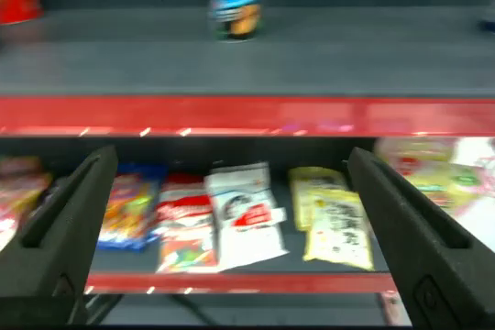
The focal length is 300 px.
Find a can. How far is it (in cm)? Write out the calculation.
Pixel: (240, 16)
Opposite edges: (212, 20), (259, 20)
Size in the image = 259 - 212 = 47 px
Physical size ≈ 6.6 cm
Depth = focal length * physical size / size in the image = 300 * 6.6 / 47 = 42.1 cm
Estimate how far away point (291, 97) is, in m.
0.313
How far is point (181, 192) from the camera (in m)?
0.715
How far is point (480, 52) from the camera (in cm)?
38.5
